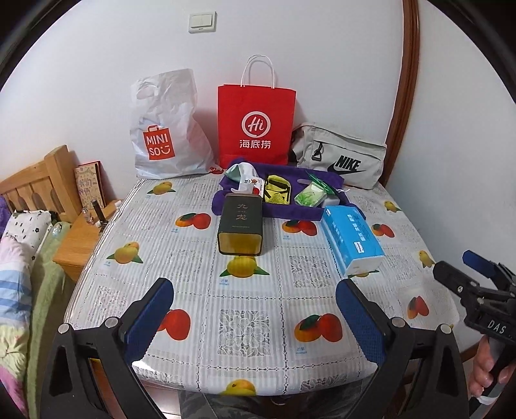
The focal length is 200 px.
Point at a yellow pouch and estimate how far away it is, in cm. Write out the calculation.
Position in the image: (277, 190)
Endpoints: (264, 188), (290, 191)
Apparent span = sqrt((290 - 264)^2 + (191 - 188)^2) = 26 px
Actual span: about 7.2 cm
Depth = focal length * actual span / apparent span = 200 * 7.2 / 26 = 55.4 cm
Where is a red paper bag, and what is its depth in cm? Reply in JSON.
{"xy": [256, 126], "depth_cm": 53.8}
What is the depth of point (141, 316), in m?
0.070
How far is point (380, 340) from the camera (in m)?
0.059
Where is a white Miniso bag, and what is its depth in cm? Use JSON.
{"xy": [164, 129], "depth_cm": 43.2}
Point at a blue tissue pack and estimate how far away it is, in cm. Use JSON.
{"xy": [352, 240], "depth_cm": 34.9}
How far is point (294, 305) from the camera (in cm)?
30.8
